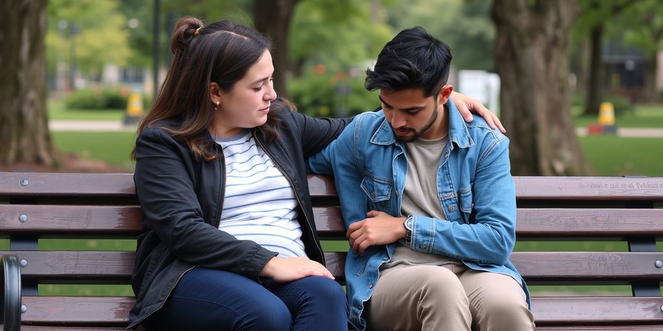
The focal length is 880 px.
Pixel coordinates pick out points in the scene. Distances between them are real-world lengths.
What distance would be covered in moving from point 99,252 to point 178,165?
0.56 m

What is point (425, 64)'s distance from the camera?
10.3ft

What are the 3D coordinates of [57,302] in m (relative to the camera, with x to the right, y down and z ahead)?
(-1.06, 0.53, 3.41)

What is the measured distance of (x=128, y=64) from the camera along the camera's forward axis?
2271 inches

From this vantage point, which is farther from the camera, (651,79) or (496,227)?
(651,79)

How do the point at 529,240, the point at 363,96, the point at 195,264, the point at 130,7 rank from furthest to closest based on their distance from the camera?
the point at 130,7
the point at 363,96
the point at 529,240
the point at 195,264

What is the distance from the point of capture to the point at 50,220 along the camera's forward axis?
11.6 feet

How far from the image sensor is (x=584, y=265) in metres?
3.63

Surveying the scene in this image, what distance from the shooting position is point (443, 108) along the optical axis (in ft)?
11.2

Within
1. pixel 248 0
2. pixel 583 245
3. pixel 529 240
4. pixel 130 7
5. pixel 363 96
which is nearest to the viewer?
pixel 529 240

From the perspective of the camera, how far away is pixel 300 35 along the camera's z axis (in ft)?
121

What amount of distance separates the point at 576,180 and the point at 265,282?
1442 millimetres

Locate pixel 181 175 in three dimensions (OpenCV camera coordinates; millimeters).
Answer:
(-548, 37, 3221)

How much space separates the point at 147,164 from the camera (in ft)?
10.6

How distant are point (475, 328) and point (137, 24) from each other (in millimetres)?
40876

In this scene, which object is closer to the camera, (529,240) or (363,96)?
(529,240)

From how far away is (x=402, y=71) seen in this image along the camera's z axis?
3131mm

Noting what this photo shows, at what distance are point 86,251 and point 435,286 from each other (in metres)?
1.42

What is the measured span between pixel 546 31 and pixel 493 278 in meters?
8.02

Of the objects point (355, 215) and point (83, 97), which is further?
point (83, 97)

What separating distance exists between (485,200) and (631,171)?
11.1 m

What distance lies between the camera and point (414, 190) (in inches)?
133

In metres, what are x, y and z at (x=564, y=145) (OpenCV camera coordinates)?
(2.90, -0.25, 10.95)
